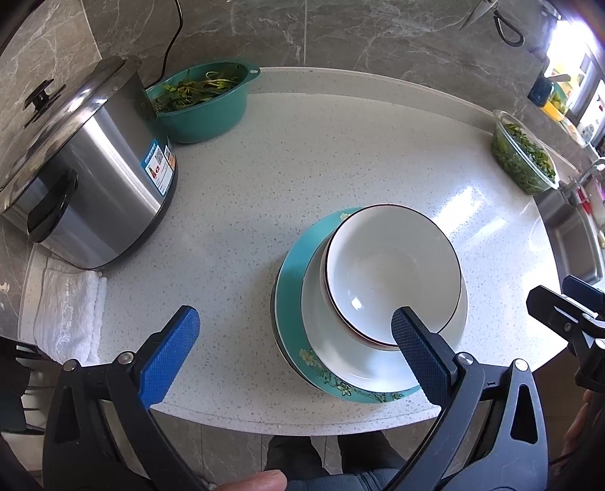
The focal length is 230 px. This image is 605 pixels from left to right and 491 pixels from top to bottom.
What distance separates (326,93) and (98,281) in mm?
514

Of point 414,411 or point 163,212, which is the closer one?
point 414,411

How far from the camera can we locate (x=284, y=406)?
7.97 inches

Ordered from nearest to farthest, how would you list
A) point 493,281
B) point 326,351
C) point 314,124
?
point 326,351
point 493,281
point 314,124

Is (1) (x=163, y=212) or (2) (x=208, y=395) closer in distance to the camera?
(2) (x=208, y=395)

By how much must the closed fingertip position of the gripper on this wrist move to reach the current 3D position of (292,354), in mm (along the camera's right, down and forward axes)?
(-2, 60, 62)

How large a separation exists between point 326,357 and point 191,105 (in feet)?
1.229

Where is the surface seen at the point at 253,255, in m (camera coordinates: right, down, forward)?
(-0.049, 0.009, 0.270)

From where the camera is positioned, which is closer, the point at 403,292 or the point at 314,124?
the point at 403,292

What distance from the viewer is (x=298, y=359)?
191 mm

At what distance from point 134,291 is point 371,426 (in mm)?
328

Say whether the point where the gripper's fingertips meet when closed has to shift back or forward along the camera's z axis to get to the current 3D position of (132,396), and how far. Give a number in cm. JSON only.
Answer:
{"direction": "back", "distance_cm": 8.5}

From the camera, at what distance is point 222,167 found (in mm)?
323

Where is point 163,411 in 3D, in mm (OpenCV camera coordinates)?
(-153, 190, 188)

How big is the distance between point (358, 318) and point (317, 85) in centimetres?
42.6

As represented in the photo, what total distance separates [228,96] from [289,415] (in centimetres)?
42.3

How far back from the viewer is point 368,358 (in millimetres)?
168

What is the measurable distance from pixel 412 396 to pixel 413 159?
33.0 cm

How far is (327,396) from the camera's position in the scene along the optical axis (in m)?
0.207

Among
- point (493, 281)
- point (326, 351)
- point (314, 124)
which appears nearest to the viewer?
point (326, 351)

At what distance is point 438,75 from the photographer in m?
0.321

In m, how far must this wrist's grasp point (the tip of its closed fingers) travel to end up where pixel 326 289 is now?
0.052

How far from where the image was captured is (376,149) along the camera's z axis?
0.323 meters

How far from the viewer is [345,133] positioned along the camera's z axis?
34.1 centimetres

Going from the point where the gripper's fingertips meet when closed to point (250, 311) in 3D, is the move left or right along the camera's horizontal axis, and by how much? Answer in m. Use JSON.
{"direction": "left", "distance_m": 0.049}

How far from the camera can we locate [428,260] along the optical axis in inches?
7.49

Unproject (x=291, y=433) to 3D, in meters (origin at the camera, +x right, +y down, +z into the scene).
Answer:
(-0.003, 0.197, 0.189)
